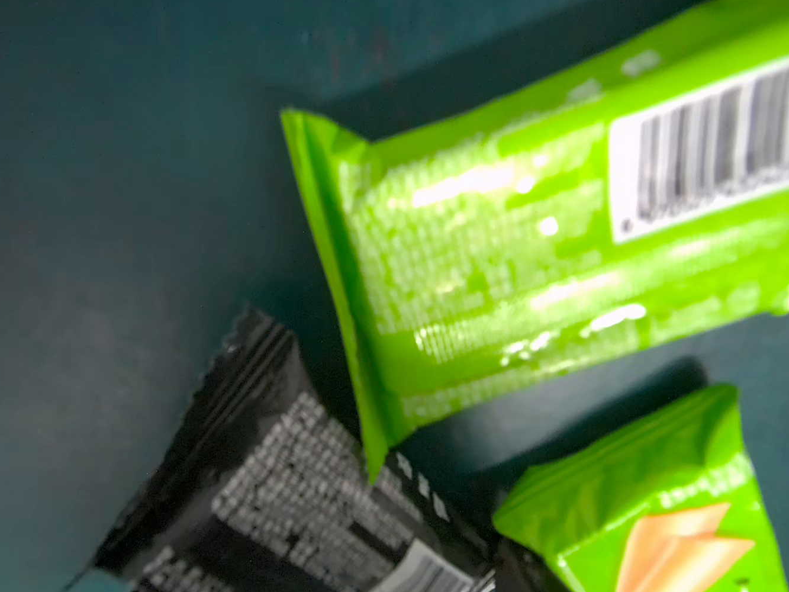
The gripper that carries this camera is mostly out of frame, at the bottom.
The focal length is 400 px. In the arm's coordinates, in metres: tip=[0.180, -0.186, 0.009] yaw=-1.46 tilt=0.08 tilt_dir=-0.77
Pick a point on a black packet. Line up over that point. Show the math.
Black packet: at (301, 541)
Spot straight below the gripper: (354, 557)
Gap right in the picture ≈ -0.010 m
Gap up in the picture ≈ 0.024 m
Picture right, in the arm's axes = (cos(yaw), sin(yaw)) = (cos(-1.46), sin(-1.46)) = (0.111, -0.994)
Picture up, in the arm's axes = (-sin(yaw), cos(yaw)) = (0.994, 0.111)
Move = gap right × picture right + gap up × picture up = -0.010 × (0.111, -0.994) + 0.024 × (0.994, 0.111) = (0.023, 0.013) m
New position = tip + move = (0.180, -0.186) + (0.023, 0.013) = (0.203, -0.173) m
Length of the move = √(0.023² + 0.013²) = 0.026 m
Lined up before moving (within 0.02 m)? 0.026 ≥ 0.02, so no
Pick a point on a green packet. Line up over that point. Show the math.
Green packet: at (530, 235)
Spot straight below the gripper: (354, 557)
Gap right in the picture ≈ 0.023 m
Gap up in the picture ≈ 0.074 m
Picture right, in the arm's axes = (cos(yaw), sin(yaw)) = (cos(-1.46), sin(-1.46)) = (0.111, -0.994)
Picture up, in the arm's axes = (-sin(yaw), cos(yaw)) = (0.994, 0.111)
Move = gap right × picture right + gap up × picture up = 0.023 × (0.111, -0.994) + 0.074 × (0.994, 0.111) = (0.076, -0.015) m
New position = tip + move = (0.180, -0.186) + (0.076, -0.015) = (0.256, -0.201) m
Length of the move = √(0.076² + (-0.015)²) = 0.077 m
Lined up before moving (within 0.02 m)? 0.077 ≥ 0.02, so no
